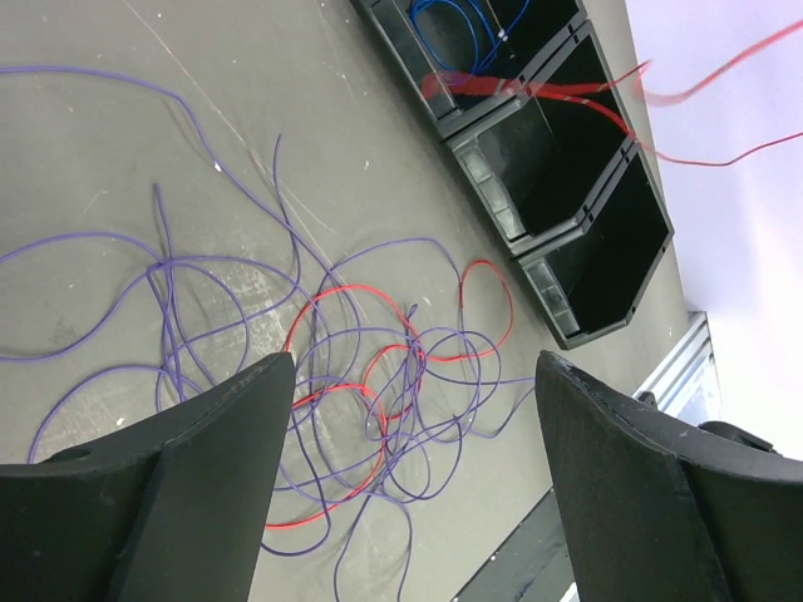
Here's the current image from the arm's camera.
<question>What's the horizontal offset of the black bin at [590, 279] from the tool tip in this view? No need to be exact.</question>
<answer>Right 195 mm.</answer>
<question>Along the approach vector, what's the offset from the TCP to the black bin at [590, 279]? No need to be exact.</question>
<answer>283 mm.</answer>
